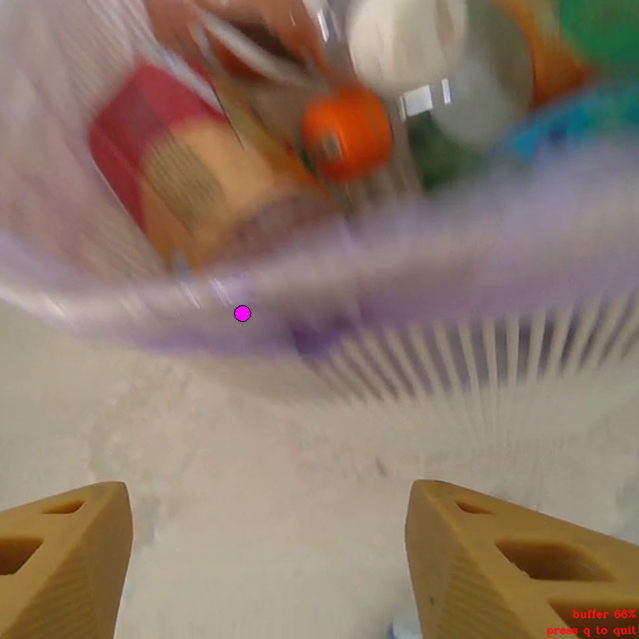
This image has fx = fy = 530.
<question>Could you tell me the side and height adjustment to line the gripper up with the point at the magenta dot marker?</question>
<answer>Left by 5 millimeters, then up by 29 millimeters.</answer>
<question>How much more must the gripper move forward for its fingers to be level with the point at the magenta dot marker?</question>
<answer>Approx. 20 millimeters.</answer>
